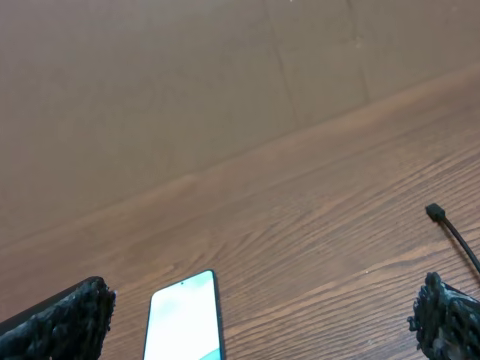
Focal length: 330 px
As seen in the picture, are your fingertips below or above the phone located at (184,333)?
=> In the picture, the fingertips are above the phone located at (184,333).
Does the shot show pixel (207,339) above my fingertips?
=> No.
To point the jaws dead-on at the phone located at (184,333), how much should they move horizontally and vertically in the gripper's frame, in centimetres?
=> The in-plane displacement from the gripper axis to the phone located at (184,333) amounts to 7.7 cm left and 18.6 cm down.
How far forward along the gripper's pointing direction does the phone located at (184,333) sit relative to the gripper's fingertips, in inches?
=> Depth-wise, along the approach, the phone located at (184,333) lies in front of the fingers by 5.3 in.
